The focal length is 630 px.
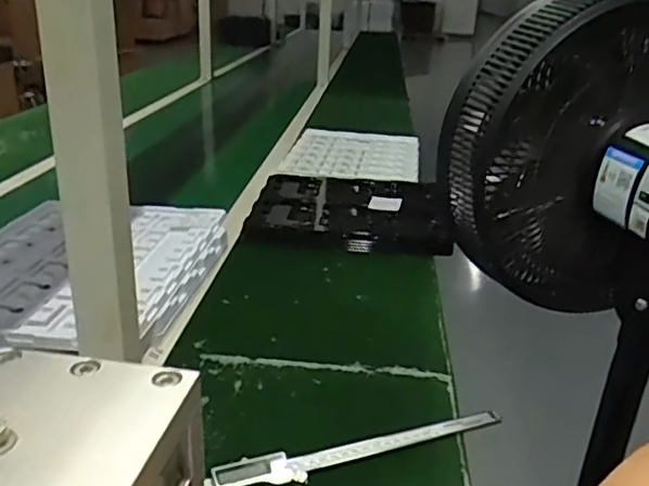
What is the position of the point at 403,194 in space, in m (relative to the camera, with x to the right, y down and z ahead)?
(0.136, -0.084, 1.097)

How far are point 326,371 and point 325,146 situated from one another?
0.884 m

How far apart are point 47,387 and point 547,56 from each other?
53.8 centimetres

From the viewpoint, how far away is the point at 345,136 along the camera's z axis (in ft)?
4.948

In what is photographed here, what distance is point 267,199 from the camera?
1054 mm

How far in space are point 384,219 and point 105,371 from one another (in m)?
0.817

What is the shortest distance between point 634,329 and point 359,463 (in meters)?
0.314

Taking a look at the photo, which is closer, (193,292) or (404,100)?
(193,292)

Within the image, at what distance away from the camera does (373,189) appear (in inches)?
44.01

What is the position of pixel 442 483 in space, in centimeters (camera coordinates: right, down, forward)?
(9.6, 19.5, 51.4)

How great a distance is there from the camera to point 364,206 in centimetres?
105.0

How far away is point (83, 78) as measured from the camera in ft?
1.493

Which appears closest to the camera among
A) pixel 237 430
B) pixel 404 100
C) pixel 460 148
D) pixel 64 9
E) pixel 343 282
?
pixel 64 9

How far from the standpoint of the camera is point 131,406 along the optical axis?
0.203 meters

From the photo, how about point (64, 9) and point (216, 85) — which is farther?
point (216, 85)

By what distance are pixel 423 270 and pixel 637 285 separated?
0.326 meters

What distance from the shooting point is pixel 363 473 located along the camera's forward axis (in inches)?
20.25

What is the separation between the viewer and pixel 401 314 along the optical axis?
0.772 meters

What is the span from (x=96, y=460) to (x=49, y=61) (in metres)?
0.361

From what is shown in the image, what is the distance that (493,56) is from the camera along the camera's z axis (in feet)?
1.947

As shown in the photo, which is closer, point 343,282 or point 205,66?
point 343,282

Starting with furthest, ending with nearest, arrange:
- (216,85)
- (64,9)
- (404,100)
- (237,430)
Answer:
(216,85), (404,100), (237,430), (64,9)

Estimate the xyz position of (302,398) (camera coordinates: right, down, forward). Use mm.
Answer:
(-21, 148, 604)
